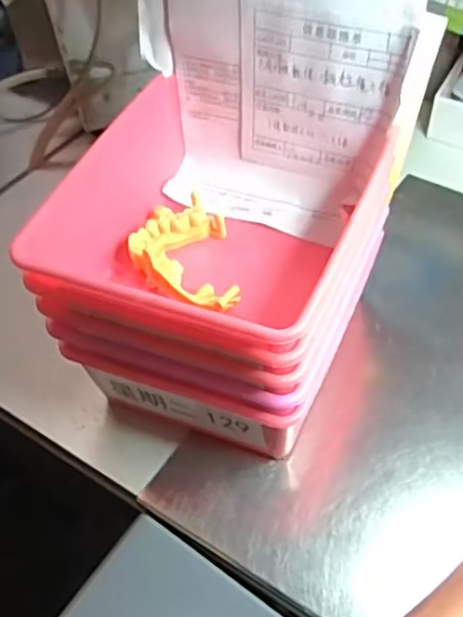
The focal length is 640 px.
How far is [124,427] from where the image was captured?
42.3 cm

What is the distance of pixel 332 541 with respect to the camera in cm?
35.9

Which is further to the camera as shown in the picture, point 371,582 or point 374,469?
point 374,469

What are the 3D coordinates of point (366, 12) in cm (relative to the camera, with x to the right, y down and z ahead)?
(7.2, -15.3, 34.9)

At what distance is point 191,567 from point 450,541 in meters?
0.155

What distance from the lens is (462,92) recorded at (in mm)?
638

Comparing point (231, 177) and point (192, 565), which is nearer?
point (192, 565)

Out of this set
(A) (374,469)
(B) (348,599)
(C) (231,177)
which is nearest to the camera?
(B) (348,599)

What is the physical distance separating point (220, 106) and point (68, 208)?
0.124 meters

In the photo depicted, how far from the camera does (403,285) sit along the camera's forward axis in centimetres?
67.5

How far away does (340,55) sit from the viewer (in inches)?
14.43

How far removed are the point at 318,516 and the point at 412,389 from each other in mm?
110

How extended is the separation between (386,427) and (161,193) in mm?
214

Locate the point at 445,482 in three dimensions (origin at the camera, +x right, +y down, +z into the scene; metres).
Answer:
(0.133, 0.108, 0.374)

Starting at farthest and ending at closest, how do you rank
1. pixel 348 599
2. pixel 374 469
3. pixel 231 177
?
1. pixel 231 177
2. pixel 374 469
3. pixel 348 599

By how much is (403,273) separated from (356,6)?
363 millimetres

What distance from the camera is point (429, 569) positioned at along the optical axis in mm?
343

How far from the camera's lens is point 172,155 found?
1.457 feet

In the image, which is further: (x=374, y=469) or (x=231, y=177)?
(x=231, y=177)

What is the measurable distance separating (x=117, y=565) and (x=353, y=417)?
17.3 cm

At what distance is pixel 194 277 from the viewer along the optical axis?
1.286ft

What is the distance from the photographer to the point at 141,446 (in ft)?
1.356

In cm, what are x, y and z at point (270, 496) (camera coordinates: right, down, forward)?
(2.4, 11.6, 38.0)
